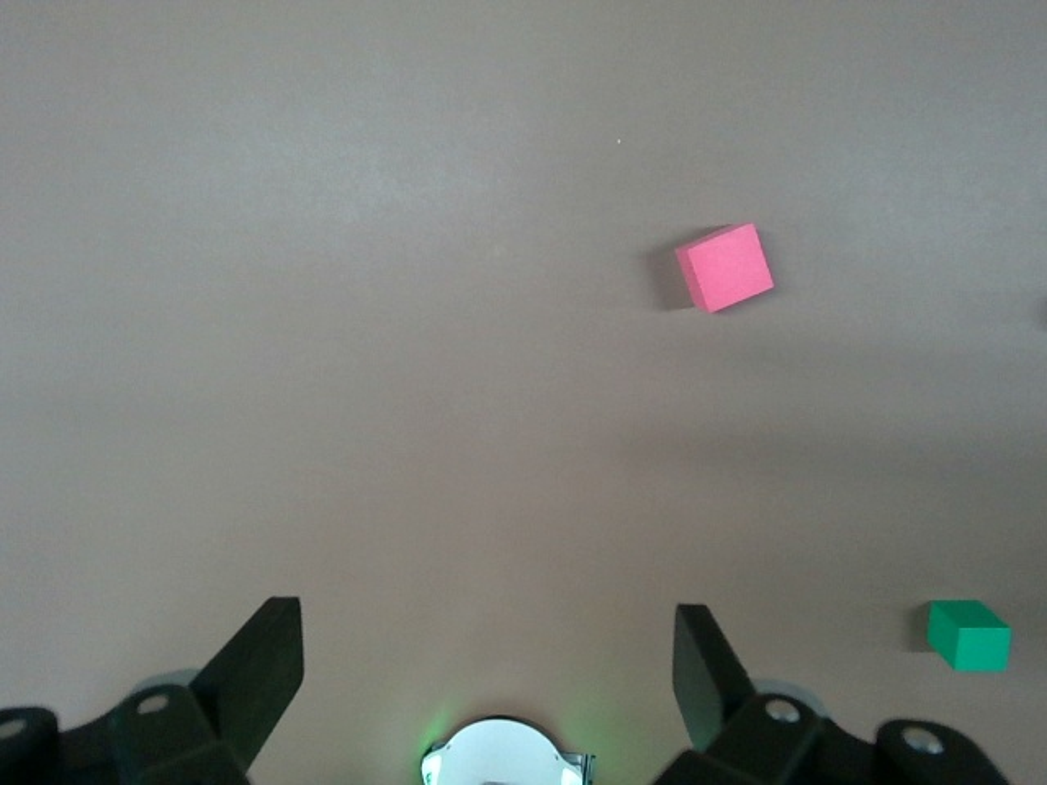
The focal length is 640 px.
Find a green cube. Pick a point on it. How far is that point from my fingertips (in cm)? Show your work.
Where the fingertips would meet: pixel (488, 639), depth ≈ 16.4 cm
Green cube: pixel (969, 633), depth ≈ 62.1 cm
Forward = object depth − fingertip depth = 62.1 − 16.4 = 45.7 cm
Right of the fingertips ≈ 44.6 cm
Down from the fingertips ≈ 17.0 cm
Straight-line distance = √(forward² + right² + down²) = √(45.7² + 44.6² + 17.0²) = 66.1 cm
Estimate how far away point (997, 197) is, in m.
0.57
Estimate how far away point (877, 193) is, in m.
0.58
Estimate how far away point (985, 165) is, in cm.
56.7
